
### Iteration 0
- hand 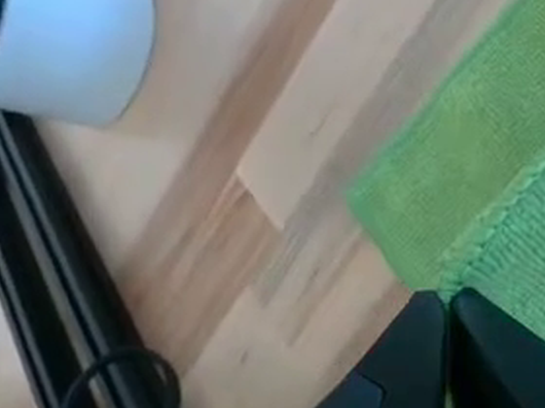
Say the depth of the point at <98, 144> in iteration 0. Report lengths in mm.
It's 395 mm away.

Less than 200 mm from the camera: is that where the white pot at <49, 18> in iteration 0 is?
No


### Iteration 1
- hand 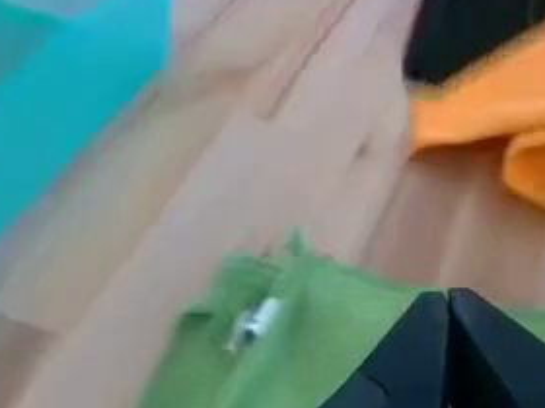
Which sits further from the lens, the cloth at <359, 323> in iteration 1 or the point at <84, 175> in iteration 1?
I'd go with the point at <84, 175> in iteration 1.

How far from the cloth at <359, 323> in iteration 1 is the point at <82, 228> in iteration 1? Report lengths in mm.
It comes to 134 mm.


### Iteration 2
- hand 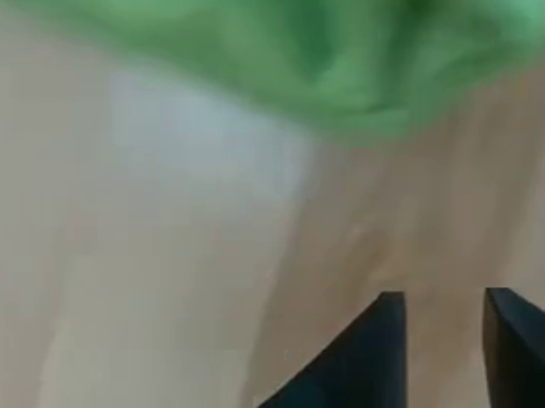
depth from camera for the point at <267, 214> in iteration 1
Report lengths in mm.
Depth: 311 mm.

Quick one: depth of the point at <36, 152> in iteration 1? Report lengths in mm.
Its depth is about 300 mm.


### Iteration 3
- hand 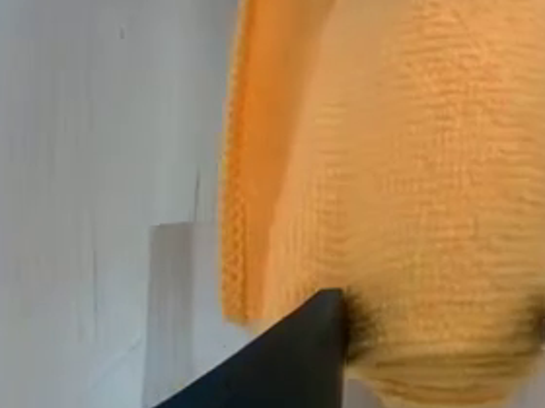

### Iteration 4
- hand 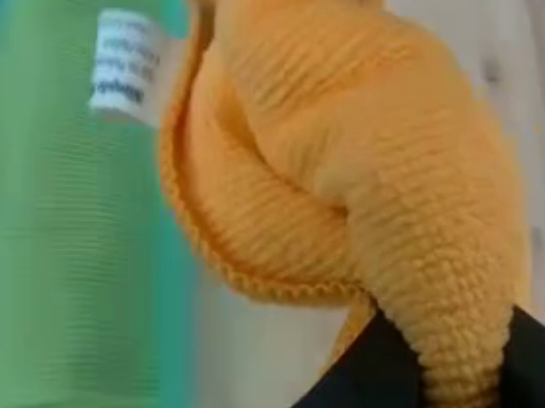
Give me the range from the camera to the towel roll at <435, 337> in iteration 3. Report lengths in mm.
Maybe 93 mm.

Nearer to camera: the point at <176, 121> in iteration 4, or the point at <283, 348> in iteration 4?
The point at <176, 121> in iteration 4 is nearer the lens.

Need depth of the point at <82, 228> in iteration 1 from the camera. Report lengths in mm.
It's roughly 307 mm from the lens.

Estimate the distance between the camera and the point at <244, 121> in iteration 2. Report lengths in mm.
Somewhere near 138 mm.

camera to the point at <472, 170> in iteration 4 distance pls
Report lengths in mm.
The point at <472, 170> in iteration 4 sits about 84 mm away.

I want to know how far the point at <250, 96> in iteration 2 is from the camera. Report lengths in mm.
The point at <250, 96> in iteration 2 sits about 136 mm away.

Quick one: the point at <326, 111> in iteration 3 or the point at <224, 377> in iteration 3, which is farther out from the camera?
The farther one is the point at <326, 111> in iteration 3.

